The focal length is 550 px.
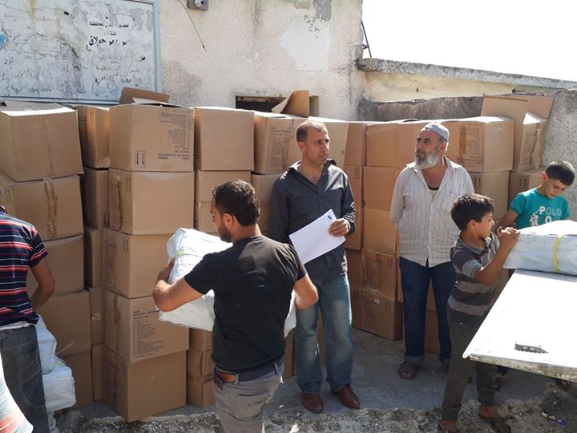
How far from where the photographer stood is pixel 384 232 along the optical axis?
4.15 metres

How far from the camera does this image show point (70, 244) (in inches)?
122

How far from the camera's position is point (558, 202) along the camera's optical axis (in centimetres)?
343

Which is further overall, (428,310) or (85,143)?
(428,310)

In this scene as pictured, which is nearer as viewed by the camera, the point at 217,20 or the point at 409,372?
the point at 409,372

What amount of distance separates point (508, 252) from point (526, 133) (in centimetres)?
171

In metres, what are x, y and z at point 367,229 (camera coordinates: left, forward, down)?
(-0.61, 4.27, 0.10)

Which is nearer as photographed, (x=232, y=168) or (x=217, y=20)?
(x=232, y=168)

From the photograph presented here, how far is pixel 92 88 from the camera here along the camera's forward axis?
423 centimetres

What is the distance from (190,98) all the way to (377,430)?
312 cm

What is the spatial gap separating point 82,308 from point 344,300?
1511mm

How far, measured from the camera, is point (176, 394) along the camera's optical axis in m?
3.32

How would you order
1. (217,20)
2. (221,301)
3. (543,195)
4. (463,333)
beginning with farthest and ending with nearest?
1. (217,20)
2. (543,195)
3. (463,333)
4. (221,301)

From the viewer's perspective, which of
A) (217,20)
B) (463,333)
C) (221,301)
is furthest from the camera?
(217,20)

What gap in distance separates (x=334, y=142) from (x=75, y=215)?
1715 mm

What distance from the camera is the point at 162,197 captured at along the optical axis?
3.01 meters

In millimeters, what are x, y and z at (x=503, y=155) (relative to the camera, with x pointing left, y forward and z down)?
(-1506, 3859, -429)

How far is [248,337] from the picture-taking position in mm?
2041

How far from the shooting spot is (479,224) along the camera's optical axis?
2.71 m

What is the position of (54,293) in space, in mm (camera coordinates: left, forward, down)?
(1299, 3064, 425)

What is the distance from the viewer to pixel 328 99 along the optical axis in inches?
236

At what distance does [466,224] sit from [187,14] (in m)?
3.16

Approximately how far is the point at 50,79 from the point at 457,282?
3.16 m
